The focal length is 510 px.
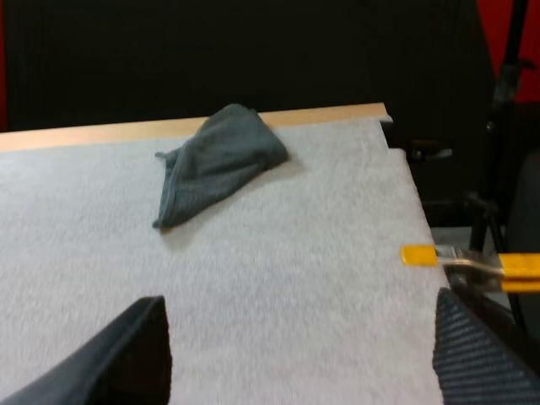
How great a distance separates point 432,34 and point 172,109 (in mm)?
470

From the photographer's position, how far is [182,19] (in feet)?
2.999

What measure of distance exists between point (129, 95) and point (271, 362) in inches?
28.38

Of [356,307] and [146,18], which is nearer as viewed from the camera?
[356,307]

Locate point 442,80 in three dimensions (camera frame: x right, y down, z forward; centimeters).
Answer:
(27.4, -21.4, 85.2)

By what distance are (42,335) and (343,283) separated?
0.763 feet

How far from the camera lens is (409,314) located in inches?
14.49

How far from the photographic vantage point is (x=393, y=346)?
0.354 metres

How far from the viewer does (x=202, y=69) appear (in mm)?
922

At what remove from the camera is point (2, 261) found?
45.4 cm

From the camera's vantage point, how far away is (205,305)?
39.7cm

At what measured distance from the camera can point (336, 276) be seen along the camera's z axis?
0.401m

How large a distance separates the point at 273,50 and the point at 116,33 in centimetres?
28.5

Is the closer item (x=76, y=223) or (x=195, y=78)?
(x=76, y=223)

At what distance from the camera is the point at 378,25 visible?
879mm

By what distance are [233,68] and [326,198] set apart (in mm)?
521

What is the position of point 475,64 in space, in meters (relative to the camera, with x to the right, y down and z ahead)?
(0.329, -0.241, 0.855)

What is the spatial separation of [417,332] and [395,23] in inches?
26.10

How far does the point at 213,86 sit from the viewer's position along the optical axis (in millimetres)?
921

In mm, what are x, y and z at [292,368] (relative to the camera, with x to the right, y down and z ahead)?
(11, 108, 353)

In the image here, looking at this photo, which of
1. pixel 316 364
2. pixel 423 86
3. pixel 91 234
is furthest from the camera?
pixel 423 86

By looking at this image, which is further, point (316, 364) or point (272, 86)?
point (272, 86)

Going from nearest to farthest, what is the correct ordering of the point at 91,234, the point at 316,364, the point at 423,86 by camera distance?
1. the point at 316,364
2. the point at 91,234
3. the point at 423,86
